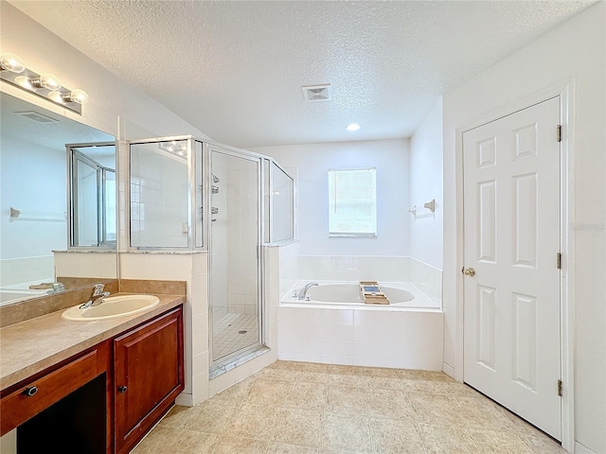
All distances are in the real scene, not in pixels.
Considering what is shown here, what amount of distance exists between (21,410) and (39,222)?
99cm

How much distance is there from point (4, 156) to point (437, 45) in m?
2.53

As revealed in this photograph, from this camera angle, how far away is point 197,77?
6.25ft

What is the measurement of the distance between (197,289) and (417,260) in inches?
97.1

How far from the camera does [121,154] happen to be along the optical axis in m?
1.93

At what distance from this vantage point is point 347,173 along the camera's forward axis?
3.48 meters

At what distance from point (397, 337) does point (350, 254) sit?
134 cm

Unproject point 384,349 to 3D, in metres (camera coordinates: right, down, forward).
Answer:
(0.75, 1.13, 2.30)

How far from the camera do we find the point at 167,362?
1.65 m

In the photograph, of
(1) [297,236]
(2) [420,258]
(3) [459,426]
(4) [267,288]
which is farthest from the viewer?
(1) [297,236]

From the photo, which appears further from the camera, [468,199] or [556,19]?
[468,199]

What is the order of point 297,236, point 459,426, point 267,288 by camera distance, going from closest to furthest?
point 459,426, point 267,288, point 297,236

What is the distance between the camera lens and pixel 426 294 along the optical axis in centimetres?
266

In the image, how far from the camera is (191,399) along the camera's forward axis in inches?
71.2

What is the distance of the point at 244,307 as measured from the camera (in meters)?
2.52

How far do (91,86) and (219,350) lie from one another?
7.19ft

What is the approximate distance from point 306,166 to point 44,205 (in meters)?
2.71

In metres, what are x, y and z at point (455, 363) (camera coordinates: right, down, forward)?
(1.27, 1.14, 2.08)

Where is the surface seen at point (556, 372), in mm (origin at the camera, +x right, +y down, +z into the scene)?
(1523, 874, 1504)

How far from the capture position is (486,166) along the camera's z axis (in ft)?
6.17

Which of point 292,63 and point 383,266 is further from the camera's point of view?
point 383,266

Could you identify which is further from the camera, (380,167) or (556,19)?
(380,167)

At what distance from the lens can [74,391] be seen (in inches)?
45.3
